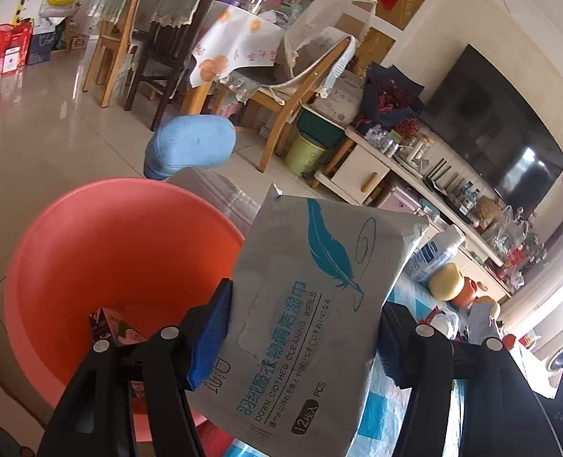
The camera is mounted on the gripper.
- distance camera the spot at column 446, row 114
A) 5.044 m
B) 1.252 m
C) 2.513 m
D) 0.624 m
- B
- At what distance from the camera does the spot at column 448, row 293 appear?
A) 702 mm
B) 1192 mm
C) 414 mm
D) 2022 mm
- C
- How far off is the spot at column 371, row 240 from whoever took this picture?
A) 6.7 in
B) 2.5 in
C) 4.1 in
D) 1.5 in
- C
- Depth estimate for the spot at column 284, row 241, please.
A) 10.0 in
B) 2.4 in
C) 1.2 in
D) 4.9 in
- D
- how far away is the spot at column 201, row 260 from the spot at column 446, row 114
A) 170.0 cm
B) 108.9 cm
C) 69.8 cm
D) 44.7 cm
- A
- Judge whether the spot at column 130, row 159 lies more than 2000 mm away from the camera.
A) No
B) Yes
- A
